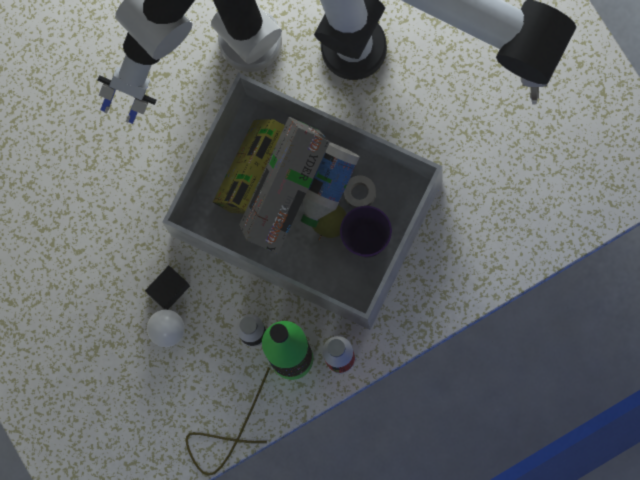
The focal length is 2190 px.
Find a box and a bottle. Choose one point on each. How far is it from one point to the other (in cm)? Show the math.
Box: at (167, 288), depth ≈ 389.0 cm
Bottle: at (328, 183), depth ≈ 381.2 cm
Difference across the image ≈ 34.0 cm
Depth difference = 389.0 - 381.2 = 7.8 cm
Distance = √(difference across the image² + depth difference²) = √(34.0² + 7.8²) = 34.9 cm
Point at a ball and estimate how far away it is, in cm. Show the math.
Position in the image: (165, 328)
Opposite edges: (147, 328), (184, 328)
Size in pixels = 184 - 147 = 37 px
Physical size ≈ 6.5 cm
Distance from the camera = focal length · physical size / size in pixels = 2190 · 6.5 / 37 = 384.7 cm
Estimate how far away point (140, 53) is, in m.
3.627
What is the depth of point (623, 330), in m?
4.476
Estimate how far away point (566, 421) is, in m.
4.447
